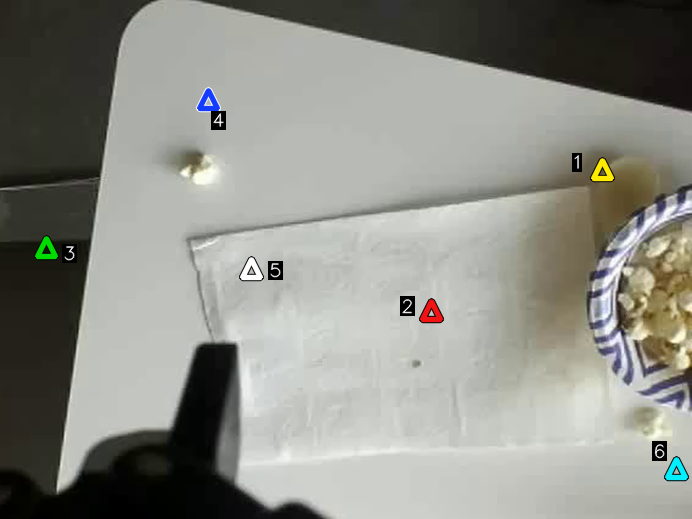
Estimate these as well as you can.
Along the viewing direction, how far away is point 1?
23.0 in.
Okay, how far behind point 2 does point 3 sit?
16.2 in.
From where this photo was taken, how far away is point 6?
24.8 in.
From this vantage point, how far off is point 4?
24.1 in.
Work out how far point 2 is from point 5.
5.2 in.
